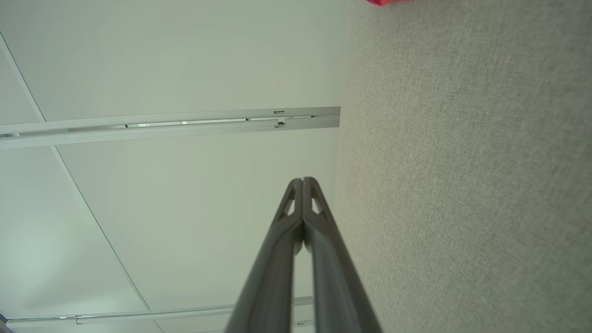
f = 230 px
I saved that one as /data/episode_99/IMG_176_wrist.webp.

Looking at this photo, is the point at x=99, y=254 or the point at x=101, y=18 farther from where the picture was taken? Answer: point at x=99, y=254
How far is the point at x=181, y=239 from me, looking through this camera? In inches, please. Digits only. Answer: 38.3
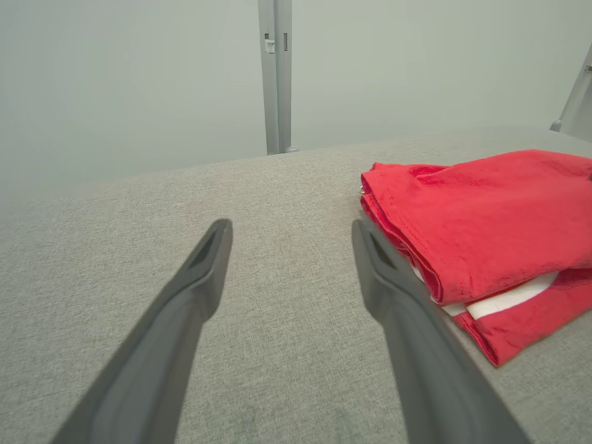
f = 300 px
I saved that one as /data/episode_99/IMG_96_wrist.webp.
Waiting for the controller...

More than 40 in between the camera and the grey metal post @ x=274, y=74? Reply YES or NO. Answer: NO
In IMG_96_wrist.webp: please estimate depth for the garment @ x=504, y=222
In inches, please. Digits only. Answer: 9.7
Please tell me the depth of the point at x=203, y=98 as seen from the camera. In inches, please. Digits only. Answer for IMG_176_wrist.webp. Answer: 28.9
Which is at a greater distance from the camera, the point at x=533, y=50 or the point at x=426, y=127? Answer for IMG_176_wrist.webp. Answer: point at x=426, y=127
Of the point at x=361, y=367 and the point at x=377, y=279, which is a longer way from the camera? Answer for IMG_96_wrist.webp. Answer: point at x=361, y=367
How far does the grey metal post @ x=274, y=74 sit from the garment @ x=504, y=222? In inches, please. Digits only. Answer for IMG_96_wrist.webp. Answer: 22.3
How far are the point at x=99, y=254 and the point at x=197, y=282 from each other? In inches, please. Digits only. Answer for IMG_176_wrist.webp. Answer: 16.8
